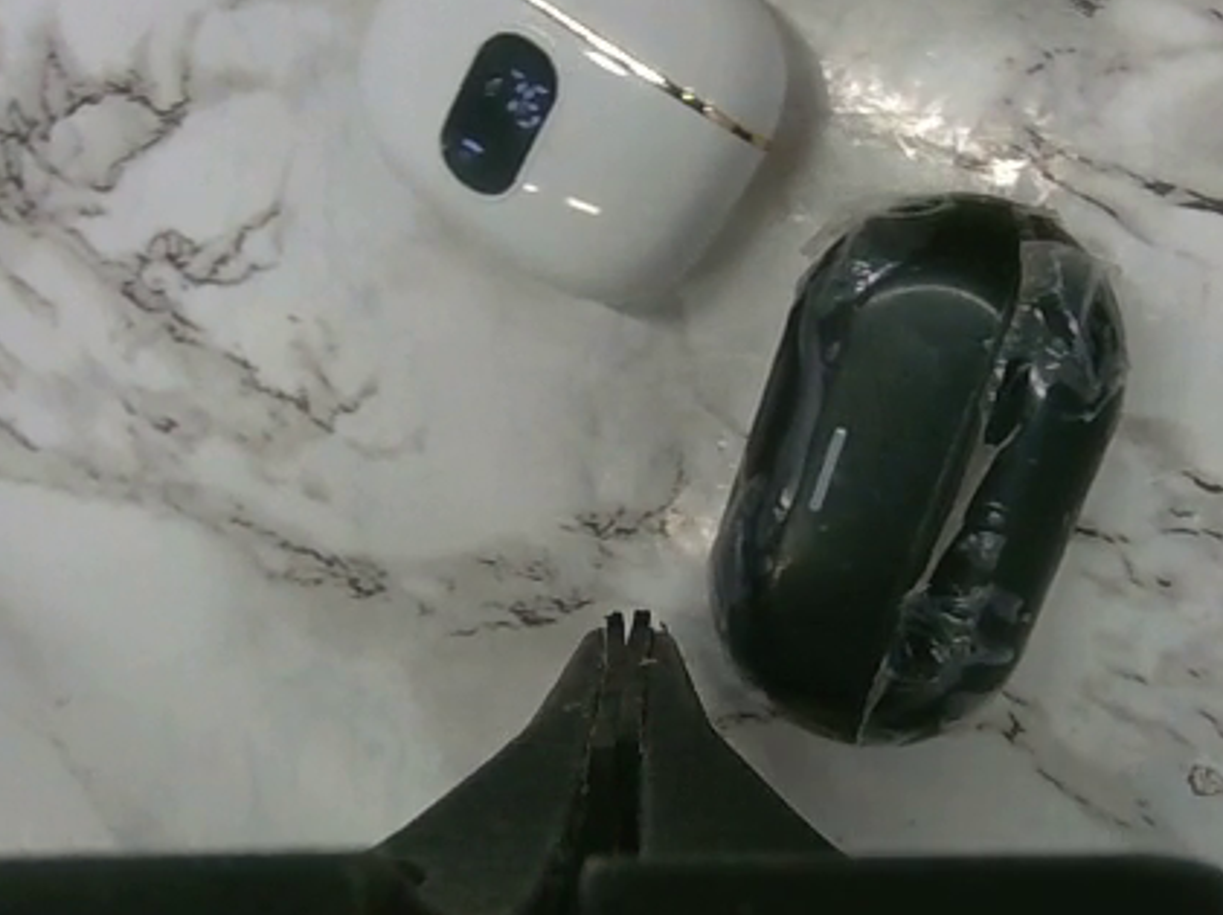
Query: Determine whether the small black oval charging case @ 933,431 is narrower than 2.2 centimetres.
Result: no
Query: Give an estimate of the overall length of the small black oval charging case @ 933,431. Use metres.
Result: My estimate is 0.06 metres.
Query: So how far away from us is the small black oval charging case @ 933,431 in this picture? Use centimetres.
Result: About 12 centimetres from the camera.
